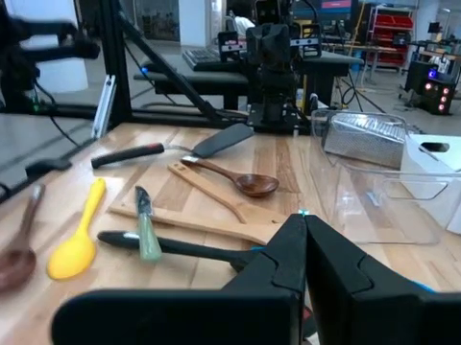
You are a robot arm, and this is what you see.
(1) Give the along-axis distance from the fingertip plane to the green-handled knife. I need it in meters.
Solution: roughly 0.17 m
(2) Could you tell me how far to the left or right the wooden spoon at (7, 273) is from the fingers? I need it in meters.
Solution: 0.26 m left
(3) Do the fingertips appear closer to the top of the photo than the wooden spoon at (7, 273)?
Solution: yes
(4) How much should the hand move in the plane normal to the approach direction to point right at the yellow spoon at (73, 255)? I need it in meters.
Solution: 0.22 m left / 0.14 m down
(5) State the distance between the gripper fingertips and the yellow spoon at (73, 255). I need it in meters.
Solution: roughly 0.32 m
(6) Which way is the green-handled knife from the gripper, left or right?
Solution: left
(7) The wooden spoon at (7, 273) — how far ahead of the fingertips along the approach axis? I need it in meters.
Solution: roughly 0.14 m
